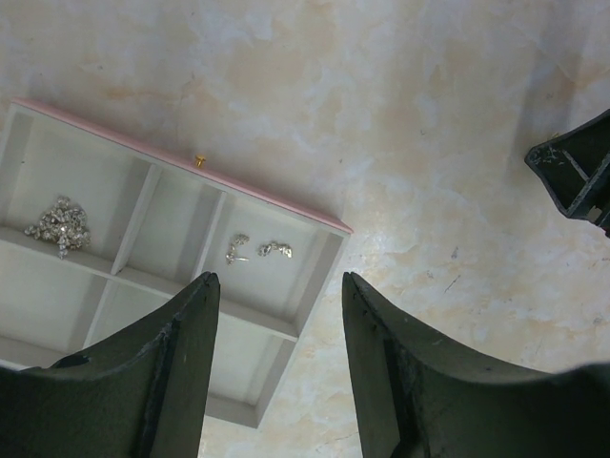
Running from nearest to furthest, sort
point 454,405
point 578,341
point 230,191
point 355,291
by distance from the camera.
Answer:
point 454,405 → point 355,291 → point 230,191 → point 578,341

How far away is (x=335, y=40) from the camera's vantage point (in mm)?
276

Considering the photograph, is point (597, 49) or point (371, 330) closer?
point (371, 330)

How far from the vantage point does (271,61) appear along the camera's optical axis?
271mm

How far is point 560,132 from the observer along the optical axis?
12.66 inches

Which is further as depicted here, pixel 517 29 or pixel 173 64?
pixel 517 29

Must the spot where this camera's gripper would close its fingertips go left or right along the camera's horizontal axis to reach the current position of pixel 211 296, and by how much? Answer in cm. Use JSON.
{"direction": "left", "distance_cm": 2.0}

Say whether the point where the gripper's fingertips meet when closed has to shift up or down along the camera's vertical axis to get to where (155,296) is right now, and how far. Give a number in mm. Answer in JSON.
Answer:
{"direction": "down", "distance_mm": 29}

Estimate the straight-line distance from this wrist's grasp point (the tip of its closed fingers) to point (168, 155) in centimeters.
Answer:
14.9

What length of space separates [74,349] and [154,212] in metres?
0.12

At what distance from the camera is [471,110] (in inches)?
11.99

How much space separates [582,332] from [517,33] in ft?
0.84

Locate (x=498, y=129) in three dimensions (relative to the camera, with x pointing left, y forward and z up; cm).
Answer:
(-14.3, 31.2, 7.4)

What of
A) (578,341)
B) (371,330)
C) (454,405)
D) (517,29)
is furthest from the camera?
(578,341)

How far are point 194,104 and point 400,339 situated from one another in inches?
8.97

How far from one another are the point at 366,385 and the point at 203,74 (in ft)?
0.74

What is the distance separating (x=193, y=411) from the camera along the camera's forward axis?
10.3 centimetres

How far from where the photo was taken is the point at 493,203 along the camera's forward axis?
0.33 m

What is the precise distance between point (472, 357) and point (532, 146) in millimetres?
292

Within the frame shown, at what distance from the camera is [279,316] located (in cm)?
30.9

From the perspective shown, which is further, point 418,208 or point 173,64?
point 418,208

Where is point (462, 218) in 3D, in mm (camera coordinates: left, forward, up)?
(-120, 323, 8)

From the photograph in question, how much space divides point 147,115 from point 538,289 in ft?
1.09

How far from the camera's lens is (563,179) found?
0.927ft

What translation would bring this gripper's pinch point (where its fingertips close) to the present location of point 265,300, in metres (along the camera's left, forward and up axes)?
(0.020, 0.156, -0.033)

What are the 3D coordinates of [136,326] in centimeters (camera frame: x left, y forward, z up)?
(3.9, 9.2, -2.3)

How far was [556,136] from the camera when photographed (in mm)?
322
